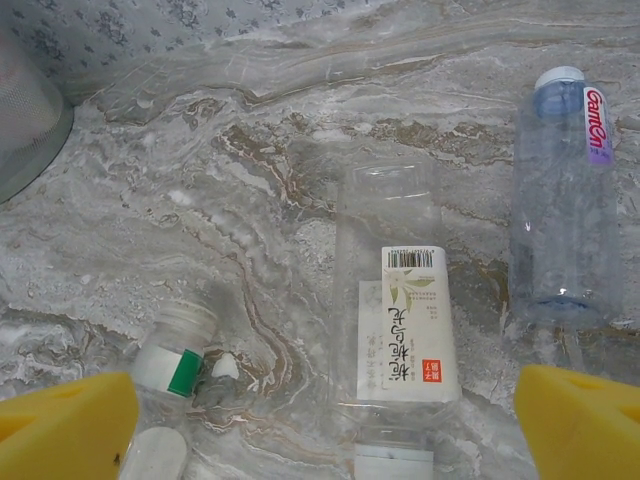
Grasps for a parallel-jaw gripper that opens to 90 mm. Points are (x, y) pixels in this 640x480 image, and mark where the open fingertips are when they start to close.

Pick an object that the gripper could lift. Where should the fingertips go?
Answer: [[340, 197], [441, 178]]

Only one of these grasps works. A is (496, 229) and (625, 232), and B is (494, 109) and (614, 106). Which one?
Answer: A

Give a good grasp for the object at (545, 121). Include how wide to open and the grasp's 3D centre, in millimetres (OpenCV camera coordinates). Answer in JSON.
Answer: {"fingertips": [[494, 184], [626, 185]], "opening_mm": 75, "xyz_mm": [153, -36, 252]}

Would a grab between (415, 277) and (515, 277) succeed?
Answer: No

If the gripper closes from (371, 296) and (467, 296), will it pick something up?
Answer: Yes

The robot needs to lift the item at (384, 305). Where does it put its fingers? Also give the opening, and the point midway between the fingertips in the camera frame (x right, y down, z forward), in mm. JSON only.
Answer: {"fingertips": [[369, 333], [472, 334]], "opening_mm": 60, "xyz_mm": [58, 56, 232]}

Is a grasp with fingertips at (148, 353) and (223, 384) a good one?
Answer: Yes

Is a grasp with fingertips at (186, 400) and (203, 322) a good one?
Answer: No

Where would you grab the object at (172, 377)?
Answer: [[169, 426], [202, 301]]

